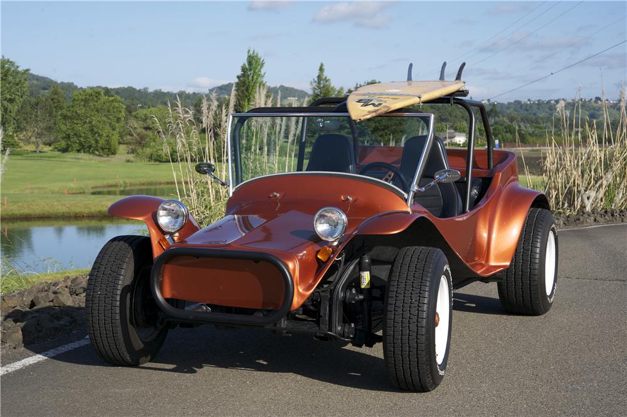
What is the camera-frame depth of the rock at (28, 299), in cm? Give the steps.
Edge pixels: (29, 288), (29, 308)
Physical size across the view: about 18.7 cm
Apparent size = 308 - 288 = 20 px
Focal length: about 720 px
Distance from the camera = focal length * physical size / apparent size = 720 * 18.7 / 20 = 673.2 cm
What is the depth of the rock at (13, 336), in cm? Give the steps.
Edge pixels: (1, 337), (23, 337)
Physical size across the view: about 16.1 cm
Apparent size = 23 - 1 = 22 px
Distance from the camera = focal length * physical size / apparent size = 720 * 16.1 / 22 = 526.9 cm
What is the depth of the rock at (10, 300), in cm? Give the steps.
Edge pixels: (1, 301), (21, 301)
Physical size across the view: about 17.9 cm
Apparent size = 21 - 1 = 20 px
Distance from the camera = focal length * physical size / apparent size = 720 * 17.9 / 20 = 644.4 cm
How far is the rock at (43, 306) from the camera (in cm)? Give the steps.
Edge pixels: (32, 308), (52, 303)
Physical size across the view: about 19.0 cm
Apparent size = sqrt((52 - 32)^2 + (308 - 303)^2) = 21 px
Distance from the camera = focal length * physical size / apparent size = 720 * 19.0 / 21 = 651.4 cm
